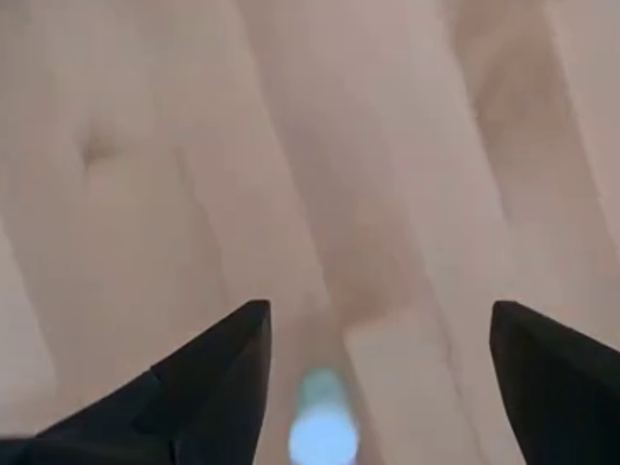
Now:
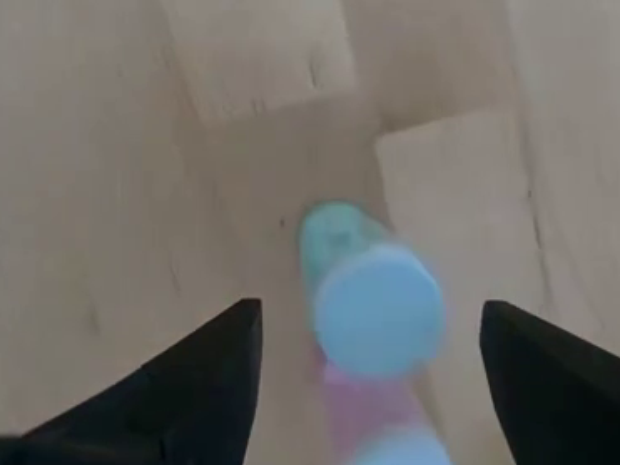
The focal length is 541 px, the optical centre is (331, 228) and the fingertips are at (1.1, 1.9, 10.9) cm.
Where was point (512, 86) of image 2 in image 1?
[425, 291]
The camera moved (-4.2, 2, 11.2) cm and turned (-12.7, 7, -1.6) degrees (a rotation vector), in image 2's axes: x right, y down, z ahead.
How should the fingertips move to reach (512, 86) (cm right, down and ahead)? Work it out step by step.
In image 1: (425, 291)
Lens distortion: small
Corrected for the turn = (425, 291) rotated by (12.7, -7, 1.6) degrees = (358, 172)
Disparity in x = 358 - 512 = -154 px
Pixels from centre = 358 - 331 = 27 px
Depth = (focal length * move right - pixels from centre * move ahead) / disparity = (541 * (-4.2) - 27 * 11.2) / (-154) = (-2272.2 - 302.4) / (-154) = -2574.6 / (-154) = 16.7 cm
Right of the camera = (x - centre x) * depth / focal length = (512 - 331) * 16.7 / 541 = 5.6 cm
Down from the camera = (y - centre y) * depth / focal length = (86 - 228) * 16.7 / 541 = -4.4 cm
From the fingertips = (right, down, depth) - fingertips = (5.6, -4.4, 16.7) - (1.1, 1.9, 10.9) = (4.5, -6.3, 5.8) cm
Between the fingers? no
